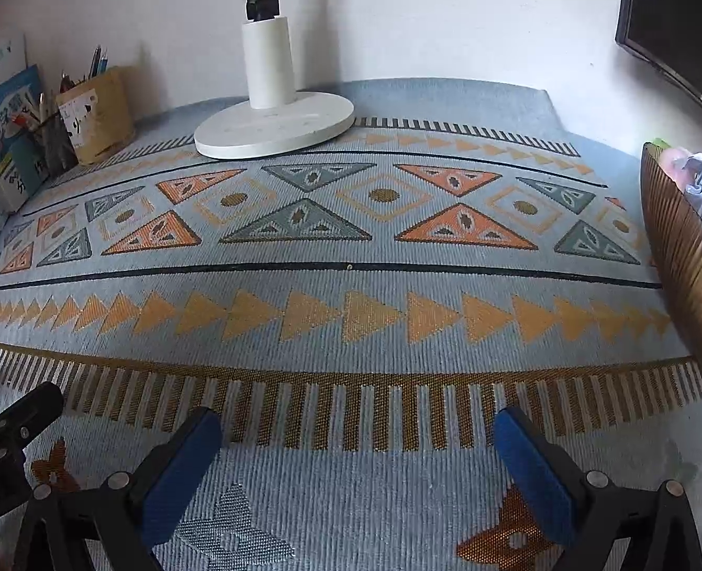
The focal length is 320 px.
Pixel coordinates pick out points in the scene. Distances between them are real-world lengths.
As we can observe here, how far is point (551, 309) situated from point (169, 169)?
0.321 m

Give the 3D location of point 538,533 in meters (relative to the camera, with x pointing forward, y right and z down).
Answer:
(0.079, 0.072, 0.092)

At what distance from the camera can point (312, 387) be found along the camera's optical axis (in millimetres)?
124

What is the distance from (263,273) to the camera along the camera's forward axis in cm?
16.5

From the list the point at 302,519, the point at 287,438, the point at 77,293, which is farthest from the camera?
the point at 77,293

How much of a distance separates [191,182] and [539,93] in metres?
0.418

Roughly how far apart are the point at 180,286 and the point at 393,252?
0.119 m

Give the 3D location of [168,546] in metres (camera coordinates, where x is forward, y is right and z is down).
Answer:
(0.078, -0.072, 0.097)

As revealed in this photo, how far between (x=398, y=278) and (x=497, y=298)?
0.171 feet

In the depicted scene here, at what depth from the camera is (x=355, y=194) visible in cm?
21.0

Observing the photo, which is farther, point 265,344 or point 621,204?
point 621,204

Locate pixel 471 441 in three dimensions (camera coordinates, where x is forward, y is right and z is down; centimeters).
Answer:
(10.7, 4.6, 5.9)

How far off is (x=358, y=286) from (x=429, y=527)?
11.2cm

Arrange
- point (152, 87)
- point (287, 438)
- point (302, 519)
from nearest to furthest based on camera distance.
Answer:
point (302, 519) → point (287, 438) → point (152, 87)

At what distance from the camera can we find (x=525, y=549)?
76 millimetres

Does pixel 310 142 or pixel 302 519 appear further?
pixel 310 142

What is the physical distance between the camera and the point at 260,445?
10.8 centimetres

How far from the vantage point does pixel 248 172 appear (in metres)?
0.238

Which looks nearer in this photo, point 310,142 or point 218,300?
point 218,300

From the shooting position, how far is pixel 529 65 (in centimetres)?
29.3

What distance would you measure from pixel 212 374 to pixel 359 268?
89 mm

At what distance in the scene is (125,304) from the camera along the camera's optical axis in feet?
0.508

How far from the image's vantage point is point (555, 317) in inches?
5.67
